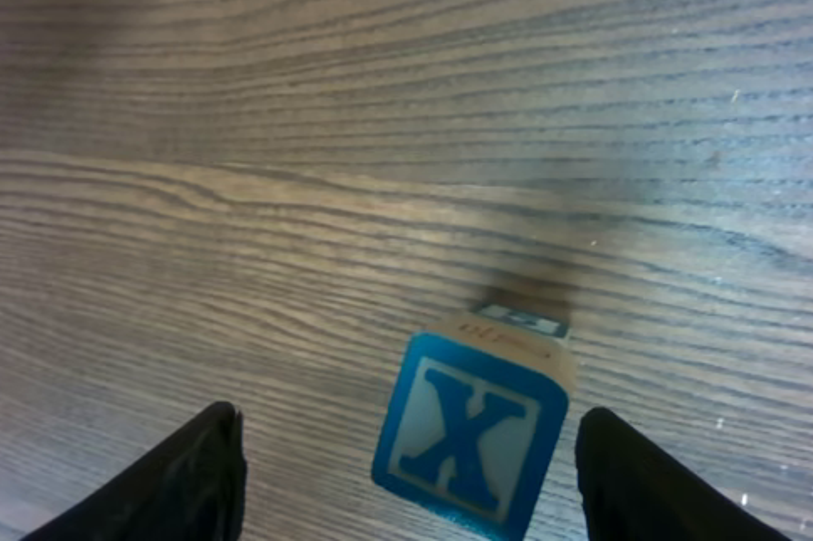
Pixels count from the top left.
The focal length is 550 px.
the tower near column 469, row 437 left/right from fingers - Right by 0.8 centimetres
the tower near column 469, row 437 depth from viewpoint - 9.1 centimetres
